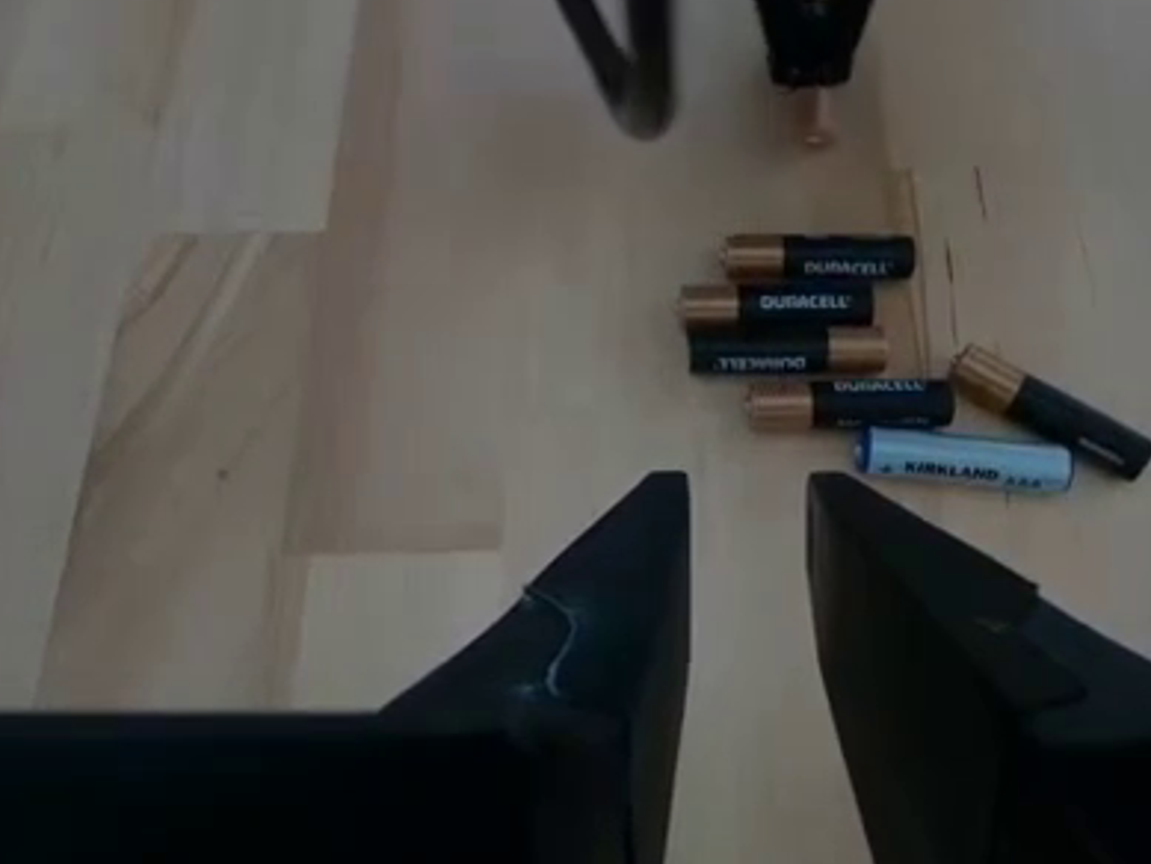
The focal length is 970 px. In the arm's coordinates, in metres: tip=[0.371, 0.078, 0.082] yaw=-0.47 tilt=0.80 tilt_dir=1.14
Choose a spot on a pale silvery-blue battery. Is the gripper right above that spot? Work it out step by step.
Pale silvery-blue battery: pixel (924, 457)
Spot straight below the gripper: (717, 641)
Gap right in the image ≈ 0.043 m
Gap up in the image ≈ 0.035 m
Image right, in the arm's axes = (cos(yaw), sin(yaw)) = (cos(-0.47), sin(-0.47)) = (0.892, -0.453)
Image up, in the arm's axes = (-sin(yaw), cos(yaw)) = (0.453, 0.892)
Move = gap right × image right + gap up × image up = 0.043 × (0.892, -0.453) + 0.035 × (0.453, 0.892) = (0.054, 0.012) m
Target = tip + move = (0.371, 0.078) + (0.054, 0.012) = (0.425, 0.090) m
Length of the move = √(0.054² + 0.012²) = 0.055 m
Lined up (within 0.02 m)? 0.055 ≥ 0.02, so no
